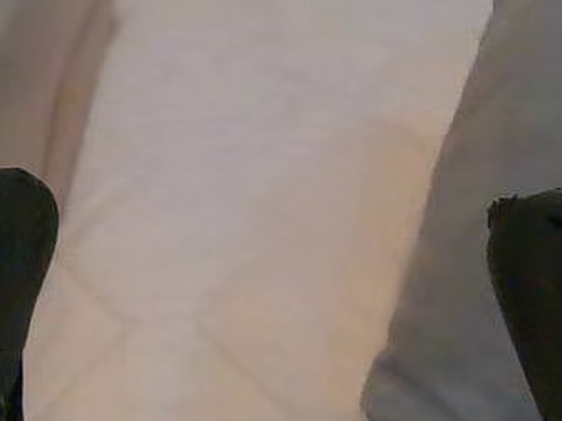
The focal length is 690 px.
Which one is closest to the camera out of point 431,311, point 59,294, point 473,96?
point 431,311

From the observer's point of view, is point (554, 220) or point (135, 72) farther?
point (135, 72)

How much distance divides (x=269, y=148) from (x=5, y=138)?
0.176 metres

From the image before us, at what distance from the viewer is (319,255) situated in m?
0.393

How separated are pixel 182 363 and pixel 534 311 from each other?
274 millimetres

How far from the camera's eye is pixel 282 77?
1.761 feet

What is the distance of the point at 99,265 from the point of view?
400 millimetres

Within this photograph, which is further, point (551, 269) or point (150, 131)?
point (150, 131)

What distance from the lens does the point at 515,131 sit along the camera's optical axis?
28.4 centimetres

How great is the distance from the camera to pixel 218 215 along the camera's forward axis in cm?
42.4

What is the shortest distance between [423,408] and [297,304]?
0.437ft

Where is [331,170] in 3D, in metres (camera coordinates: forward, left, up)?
(0.448, -0.032, 0.027)

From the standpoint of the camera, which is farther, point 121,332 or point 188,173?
point 188,173

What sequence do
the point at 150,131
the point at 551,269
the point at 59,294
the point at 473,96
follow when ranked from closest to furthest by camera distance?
the point at 551,269 < the point at 473,96 < the point at 59,294 < the point at 150,131

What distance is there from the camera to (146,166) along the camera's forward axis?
0.464 m

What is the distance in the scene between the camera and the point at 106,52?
0.586m

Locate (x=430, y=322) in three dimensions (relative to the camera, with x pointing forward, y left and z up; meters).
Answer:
(0.251, -0.052, -0.039)

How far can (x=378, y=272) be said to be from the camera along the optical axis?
382mm

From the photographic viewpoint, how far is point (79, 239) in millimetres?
418

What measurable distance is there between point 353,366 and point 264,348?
4.5 centimetres

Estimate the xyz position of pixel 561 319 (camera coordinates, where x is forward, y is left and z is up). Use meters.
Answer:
(0.087, -0.034, -0.013)

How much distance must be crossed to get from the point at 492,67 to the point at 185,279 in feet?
0.641

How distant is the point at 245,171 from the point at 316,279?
10.4cm
